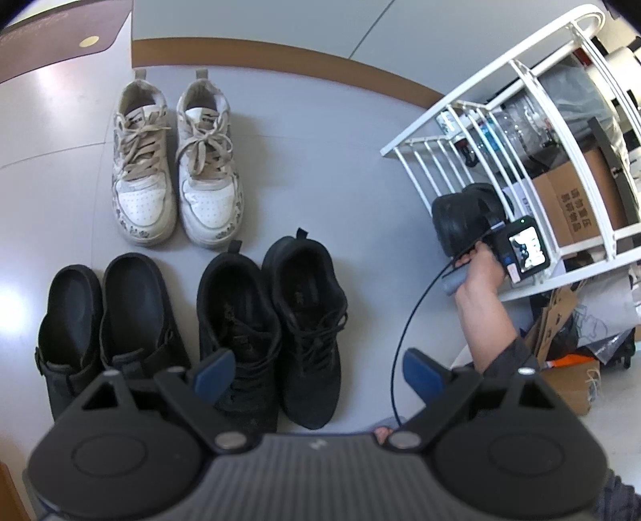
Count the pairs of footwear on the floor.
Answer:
There are three pairs of footwear on the floor.
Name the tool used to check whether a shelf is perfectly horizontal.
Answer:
a spirit level
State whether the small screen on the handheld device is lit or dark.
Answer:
lit
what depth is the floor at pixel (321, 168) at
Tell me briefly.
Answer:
Roughly 56.5 cm.
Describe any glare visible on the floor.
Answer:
There is a bright reflection of light on the glossy floor at the left side.
